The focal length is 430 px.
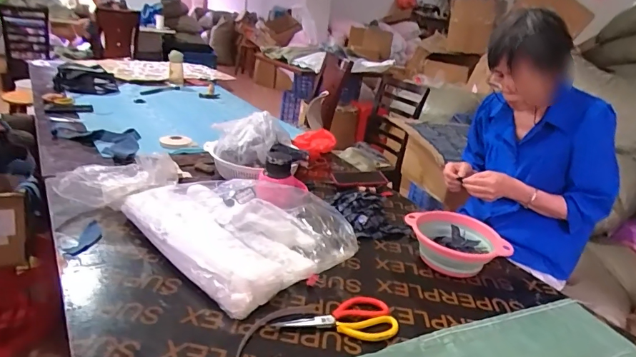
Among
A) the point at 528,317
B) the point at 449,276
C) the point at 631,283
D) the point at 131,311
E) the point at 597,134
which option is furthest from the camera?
the point at 631,283

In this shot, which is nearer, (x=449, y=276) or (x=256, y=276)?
(x=256, y=276)

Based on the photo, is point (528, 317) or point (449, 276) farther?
point (449, 276)

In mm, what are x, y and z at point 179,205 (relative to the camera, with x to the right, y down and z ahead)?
(-293, 58, 911)

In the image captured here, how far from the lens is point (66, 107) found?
1.66 m

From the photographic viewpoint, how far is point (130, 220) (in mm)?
912

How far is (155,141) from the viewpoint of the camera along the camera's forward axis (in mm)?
1391

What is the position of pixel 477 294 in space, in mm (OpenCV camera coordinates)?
(323, 235, 873)

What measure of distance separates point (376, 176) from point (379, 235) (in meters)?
0.27

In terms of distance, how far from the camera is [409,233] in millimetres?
1073

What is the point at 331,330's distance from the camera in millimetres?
713

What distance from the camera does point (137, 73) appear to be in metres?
2.37

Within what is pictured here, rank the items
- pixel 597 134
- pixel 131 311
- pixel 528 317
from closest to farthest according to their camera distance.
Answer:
pixel 131 311, pixel 528 317, pixel 597 134

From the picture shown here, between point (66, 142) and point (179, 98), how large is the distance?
0.84m

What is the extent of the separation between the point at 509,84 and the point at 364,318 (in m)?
0.67

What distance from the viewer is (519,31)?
0.98m

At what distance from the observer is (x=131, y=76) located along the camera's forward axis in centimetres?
234.6

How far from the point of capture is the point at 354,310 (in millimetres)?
759

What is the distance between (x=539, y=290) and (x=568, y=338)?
139 millimetres

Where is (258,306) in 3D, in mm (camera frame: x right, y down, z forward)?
(-102, 219, 738)

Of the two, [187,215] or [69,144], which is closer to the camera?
[187,215]

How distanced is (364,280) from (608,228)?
5.812 ft

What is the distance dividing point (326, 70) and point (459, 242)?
1.95m
